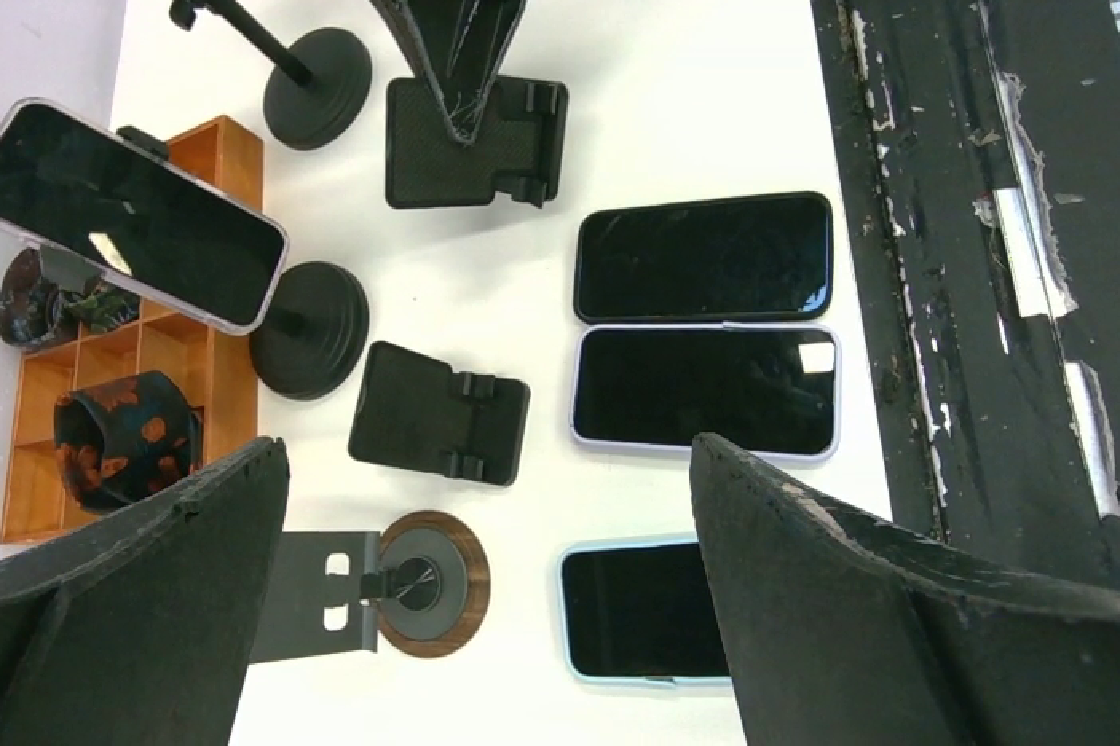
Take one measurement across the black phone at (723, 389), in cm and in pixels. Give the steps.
Physical size ≈ 14.6 cm
Endpoints: (575, 386), (837, 392)
Apparent size = √((837 − 575)² + (392 − 386)²) = 262 px
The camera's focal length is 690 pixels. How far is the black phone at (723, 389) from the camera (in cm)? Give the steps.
Depth = focal length × physical size ÷ apparent size = 690 × 14.6 ÷ 262 = 38.5 cm
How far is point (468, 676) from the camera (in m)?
0.432
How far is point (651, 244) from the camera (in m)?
0.428
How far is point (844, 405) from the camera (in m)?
0.368
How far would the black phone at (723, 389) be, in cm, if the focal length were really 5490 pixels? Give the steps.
Depth = focal length × physical size ÷ apparent size = 5490 × 14.6 ÷ 262 = 305.9 cm
